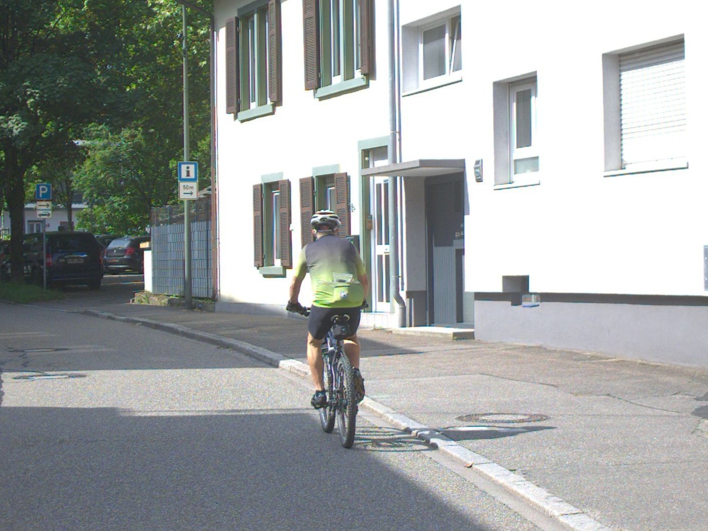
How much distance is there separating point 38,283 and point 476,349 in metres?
27.9

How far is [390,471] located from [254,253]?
22.0 m

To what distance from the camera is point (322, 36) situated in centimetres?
2906

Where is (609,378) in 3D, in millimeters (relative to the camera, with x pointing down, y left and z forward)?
(1136, -2597, 17559)

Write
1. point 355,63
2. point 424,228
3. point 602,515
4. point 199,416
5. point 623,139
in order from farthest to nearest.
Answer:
point 355,63 → point 424,228 → point 623,139 → point 199,416 → point 602,515

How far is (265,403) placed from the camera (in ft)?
53.6

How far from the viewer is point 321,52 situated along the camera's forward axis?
2915cm

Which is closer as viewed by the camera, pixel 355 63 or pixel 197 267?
pixel 355 63

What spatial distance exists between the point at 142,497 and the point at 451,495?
1872 millimetres

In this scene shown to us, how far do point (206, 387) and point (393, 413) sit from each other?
11.8 ft

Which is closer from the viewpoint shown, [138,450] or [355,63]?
[138,450]

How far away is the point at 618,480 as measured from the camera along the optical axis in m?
10.9

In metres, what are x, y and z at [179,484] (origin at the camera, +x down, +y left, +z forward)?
(1.38, 1.11, 10.94)

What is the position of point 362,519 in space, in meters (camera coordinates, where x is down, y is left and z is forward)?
(1.40, -0.05, 9.57)

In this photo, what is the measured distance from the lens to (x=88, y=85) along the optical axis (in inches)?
1728

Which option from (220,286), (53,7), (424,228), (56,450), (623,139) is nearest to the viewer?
(56,450)

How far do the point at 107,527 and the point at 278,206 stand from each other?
2283cm

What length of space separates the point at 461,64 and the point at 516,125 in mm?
2234

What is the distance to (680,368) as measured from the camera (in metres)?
18.6

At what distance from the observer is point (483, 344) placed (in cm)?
2240

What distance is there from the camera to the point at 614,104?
1973 centimetres

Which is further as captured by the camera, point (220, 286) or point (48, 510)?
point (220, 286)

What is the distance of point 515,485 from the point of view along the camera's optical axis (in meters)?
10.7
